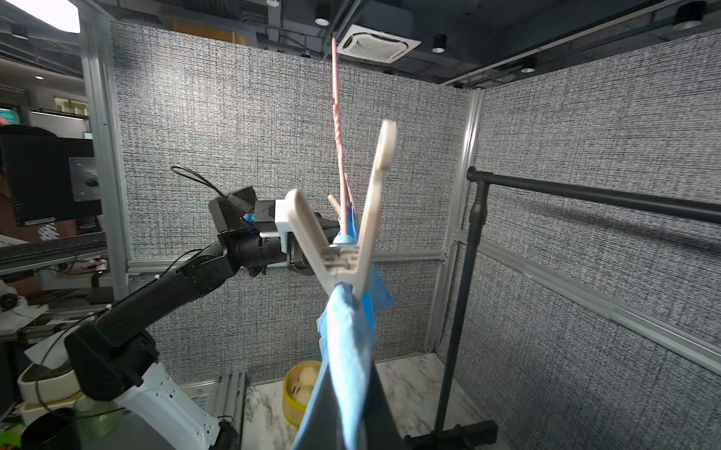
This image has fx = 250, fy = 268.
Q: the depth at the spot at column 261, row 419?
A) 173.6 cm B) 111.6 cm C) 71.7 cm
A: C
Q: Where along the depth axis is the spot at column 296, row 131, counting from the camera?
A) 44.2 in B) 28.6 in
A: B
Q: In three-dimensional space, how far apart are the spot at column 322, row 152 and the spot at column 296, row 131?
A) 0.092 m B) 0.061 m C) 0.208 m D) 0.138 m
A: A
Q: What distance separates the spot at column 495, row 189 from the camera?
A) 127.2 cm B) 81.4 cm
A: B
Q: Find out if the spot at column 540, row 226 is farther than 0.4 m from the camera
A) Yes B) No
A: A
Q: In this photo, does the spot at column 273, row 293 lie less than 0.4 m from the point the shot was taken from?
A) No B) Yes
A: A
